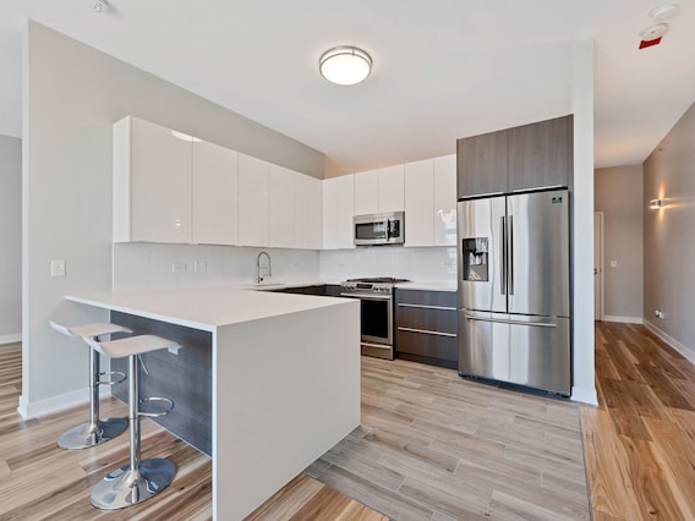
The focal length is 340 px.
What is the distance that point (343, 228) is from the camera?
477 cm

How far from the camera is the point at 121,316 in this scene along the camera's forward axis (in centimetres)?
279

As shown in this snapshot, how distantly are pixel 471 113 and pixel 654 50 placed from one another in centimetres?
157

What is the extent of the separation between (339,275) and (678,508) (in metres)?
4.07

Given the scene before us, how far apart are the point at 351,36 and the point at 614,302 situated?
6.60 metres

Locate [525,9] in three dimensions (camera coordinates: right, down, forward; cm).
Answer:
(121, -171, 235)

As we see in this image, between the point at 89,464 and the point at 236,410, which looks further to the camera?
the point at 89,464

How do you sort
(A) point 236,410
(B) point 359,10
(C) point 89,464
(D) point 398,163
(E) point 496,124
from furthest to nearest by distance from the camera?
(D) point 398,163, (E) point 496,124, (B) point 359,10, (C) point 89,464, (A) point 236,410

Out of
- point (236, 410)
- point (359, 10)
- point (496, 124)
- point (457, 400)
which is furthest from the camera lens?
point (496, 124)

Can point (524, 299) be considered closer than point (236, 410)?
No

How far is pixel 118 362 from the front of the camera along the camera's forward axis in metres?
2.86

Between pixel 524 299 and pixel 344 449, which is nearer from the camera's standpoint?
pixel 344 449

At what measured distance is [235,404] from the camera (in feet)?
4.72

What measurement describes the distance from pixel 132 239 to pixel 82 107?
1.14 metres

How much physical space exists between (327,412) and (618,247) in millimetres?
6712

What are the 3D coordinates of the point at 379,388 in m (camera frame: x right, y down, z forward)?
(0.29, 1.14, 3.04)

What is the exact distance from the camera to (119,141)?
2.81 meters

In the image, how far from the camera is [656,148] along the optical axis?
207 inches

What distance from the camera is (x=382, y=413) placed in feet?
8.26

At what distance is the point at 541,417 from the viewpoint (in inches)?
98.8

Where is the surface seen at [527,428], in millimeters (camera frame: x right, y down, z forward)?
(1226, 1147, 2344)

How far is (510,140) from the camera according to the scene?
3.09 metres

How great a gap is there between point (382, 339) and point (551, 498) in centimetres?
242
